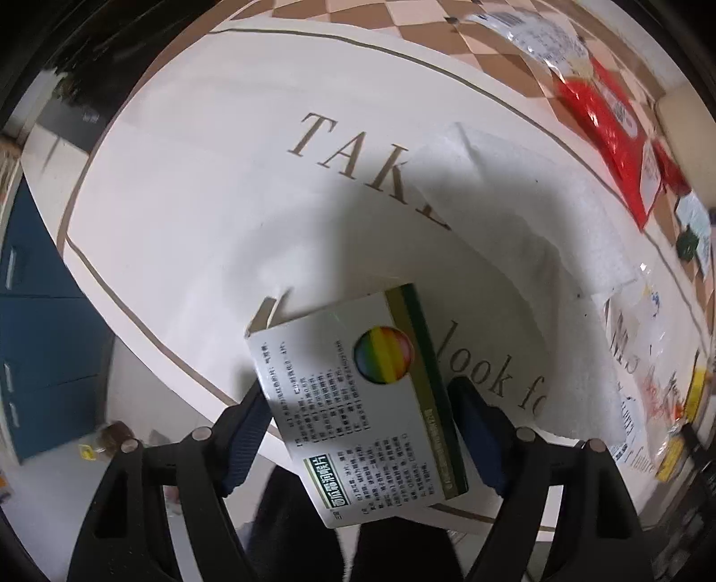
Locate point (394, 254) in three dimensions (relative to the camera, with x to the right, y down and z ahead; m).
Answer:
(0.013, -0.020, 0.108)

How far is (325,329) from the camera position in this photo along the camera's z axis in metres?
0.09

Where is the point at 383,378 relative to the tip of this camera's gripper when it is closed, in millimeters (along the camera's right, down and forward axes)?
(7, -11, -44)

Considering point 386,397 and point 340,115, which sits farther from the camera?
point 340,115

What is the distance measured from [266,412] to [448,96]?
6.77 inches

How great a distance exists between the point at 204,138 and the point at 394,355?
152mm

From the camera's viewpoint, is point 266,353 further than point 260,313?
No

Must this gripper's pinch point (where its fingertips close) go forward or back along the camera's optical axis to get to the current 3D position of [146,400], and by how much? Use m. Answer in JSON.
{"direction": "forward", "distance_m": 0.839}

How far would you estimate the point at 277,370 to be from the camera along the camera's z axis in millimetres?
90

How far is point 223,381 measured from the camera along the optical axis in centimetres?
11.4

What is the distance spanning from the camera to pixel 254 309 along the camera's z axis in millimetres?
113

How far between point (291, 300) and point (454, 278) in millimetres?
66

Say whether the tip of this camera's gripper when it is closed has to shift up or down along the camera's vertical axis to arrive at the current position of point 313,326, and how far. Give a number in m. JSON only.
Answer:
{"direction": "up", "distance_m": 0.028}

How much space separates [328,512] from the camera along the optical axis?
8.4cm

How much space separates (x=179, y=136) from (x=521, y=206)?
195 millimetres

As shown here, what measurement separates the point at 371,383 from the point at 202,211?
0.11 meters

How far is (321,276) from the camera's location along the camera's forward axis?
110 mm

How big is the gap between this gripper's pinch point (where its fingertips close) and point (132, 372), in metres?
1.44

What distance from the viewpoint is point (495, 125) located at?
0.11 m

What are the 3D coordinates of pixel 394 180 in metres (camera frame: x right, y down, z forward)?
(0.014, -0.054, 0.111)

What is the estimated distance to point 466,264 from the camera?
0.11 meters

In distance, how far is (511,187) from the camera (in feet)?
0.35

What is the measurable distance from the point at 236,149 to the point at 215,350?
10.2 centimetres

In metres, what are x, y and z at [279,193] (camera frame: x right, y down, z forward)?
(-0.038, -0.050, 0.113)
